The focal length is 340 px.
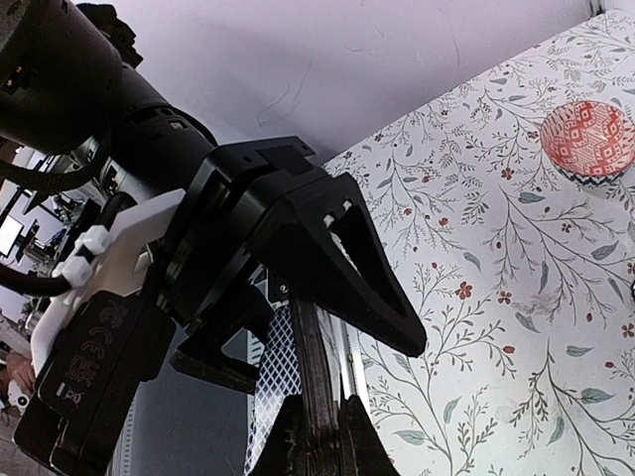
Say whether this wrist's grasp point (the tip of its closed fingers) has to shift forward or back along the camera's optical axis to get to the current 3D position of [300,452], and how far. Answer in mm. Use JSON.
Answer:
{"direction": "back", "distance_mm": 30}

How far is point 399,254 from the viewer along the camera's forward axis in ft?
1.348

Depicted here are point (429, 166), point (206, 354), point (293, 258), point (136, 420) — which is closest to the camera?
point (293, 258)

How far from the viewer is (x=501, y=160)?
1.276 feet

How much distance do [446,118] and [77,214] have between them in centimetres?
391.8

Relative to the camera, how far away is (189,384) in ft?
1.653

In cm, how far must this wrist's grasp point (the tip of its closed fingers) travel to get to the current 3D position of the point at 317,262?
4.5

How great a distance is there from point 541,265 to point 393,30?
0.451 m

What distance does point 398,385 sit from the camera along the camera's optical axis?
319 mm

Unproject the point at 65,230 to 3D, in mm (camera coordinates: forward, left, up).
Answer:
(3182, 2953, 69)

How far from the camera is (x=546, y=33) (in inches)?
19.06

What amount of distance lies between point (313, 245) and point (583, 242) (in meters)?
0.322

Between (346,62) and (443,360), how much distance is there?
19.65 inches

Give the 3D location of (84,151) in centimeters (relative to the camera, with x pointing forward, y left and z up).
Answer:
(12.5, 10.6, 3.9)

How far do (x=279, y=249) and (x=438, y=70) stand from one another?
603 millimetres

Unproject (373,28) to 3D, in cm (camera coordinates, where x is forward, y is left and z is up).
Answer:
(50.1, -9.3, 35.7)

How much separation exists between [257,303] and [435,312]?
23.3cm

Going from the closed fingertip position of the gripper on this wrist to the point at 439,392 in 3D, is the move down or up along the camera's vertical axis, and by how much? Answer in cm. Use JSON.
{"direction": "down", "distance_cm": 9.8}

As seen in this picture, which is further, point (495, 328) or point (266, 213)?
point (495, 328)

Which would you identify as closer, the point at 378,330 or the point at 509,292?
the point at 378,330

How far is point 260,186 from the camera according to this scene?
0.097 metres

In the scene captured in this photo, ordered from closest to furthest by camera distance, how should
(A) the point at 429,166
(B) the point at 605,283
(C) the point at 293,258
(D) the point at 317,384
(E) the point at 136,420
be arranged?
(D) the point at 317,384
(C) the point at 293,258
(B) the point at 605,283
(A) the point at 429,166
(E) the point at 136,420

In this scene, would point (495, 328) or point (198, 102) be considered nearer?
point (495, 328)

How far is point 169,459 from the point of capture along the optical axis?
43.0cm

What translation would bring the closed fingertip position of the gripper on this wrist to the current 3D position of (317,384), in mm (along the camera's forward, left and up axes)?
(-13, 2, 15)

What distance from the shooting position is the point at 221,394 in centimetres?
44.9

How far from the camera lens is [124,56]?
155mm
